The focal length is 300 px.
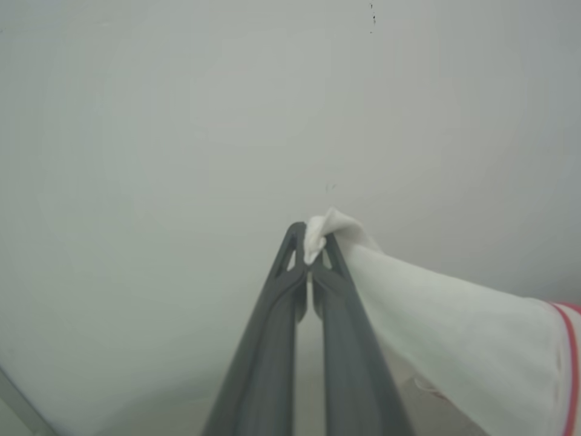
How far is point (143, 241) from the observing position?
521 millimetres

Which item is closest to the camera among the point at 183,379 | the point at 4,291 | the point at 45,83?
the point at 45,83

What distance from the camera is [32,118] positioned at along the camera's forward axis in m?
0.45

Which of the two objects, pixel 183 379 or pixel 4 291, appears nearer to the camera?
pixel 4 291

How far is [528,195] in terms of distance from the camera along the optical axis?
1.738 feet

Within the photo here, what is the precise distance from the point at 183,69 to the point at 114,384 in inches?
24.21

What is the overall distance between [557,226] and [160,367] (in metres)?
0.86

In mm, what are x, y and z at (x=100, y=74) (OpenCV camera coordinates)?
(-267, -202, 433)

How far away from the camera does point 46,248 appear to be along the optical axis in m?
0.52

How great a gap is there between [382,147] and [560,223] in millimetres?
435

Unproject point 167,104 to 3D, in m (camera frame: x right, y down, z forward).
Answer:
(-0.181, -0.168, 0.451)

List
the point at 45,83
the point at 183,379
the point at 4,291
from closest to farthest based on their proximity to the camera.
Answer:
1. the point at 45,83
2. the point at 4,291
3. the point at 183,379

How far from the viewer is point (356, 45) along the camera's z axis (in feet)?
1.42

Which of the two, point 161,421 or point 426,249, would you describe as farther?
point 426,249

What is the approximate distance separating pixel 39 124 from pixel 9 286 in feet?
0.95

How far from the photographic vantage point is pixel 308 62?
440 millimetres

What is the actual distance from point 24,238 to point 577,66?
990mm

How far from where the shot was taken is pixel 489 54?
0.44 metres

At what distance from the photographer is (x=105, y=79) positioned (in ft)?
1.43

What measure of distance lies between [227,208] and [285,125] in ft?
0.55

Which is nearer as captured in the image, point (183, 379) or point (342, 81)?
point (342, 81)

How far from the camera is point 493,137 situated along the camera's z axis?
0.49 m

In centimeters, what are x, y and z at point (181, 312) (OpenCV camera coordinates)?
(-20.0, 17.3, 57.4)
